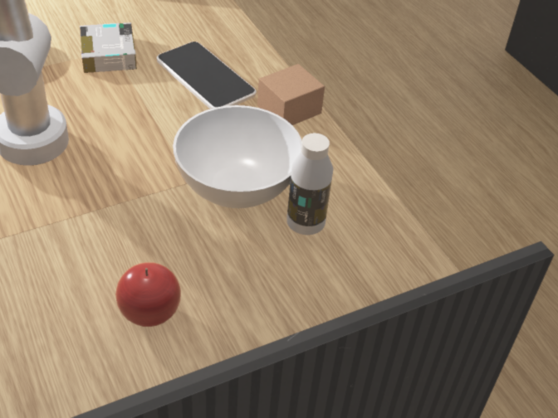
**Question:** I want the depth gap: how far behind the bowl near (237, 155) is the point at (433, 179)?
A. 978 mm
B. 461 mm
**Answer:** A. 978 mm

**Question:** Next, the distance between the point at (472, 177) and the box near (107, 47).
A. 1937 mm
B. 3270 mm
C. 1148 mm
D. 5520 mm
**Answer:** C. 1148 mm

**Question:** How far away does the phone near (206, 75) sit from the point where this was shot?
A. 3362 mm
B. 1975 mm
C. 1160 mm
D. 5725 mm
**Answer:** C. 1160 mm

**Question:** Tell me whether the point at (472, 177) is closer to the camera than the box near (107, 47).
A. Yes
B. No
**Answer:** B. No

**Question:** So how far away from us is the point at (187, 80) in this picture?
A. 801 mm
B. 1149 mm
C. 1649 mm
D. 558 mm
**Answer:** B. 1149 mm

**Question:** How far does the camera sit from the point at (232, 58)?
A. 600 mm
B. 1208 mm
**Answer:** B. 1208 mm

**Question:** Tell me if the point at (309, 234) is nearer to the camera than 2000 mm.
A. Yes
B. No
**Answer:** A. Yes

**Question:** Depth to the point at (391, 325), please.
A. 743 mm
B. 373 mm
C. 264 mm
D. 527 mm
**Answer:** A. 743 mm

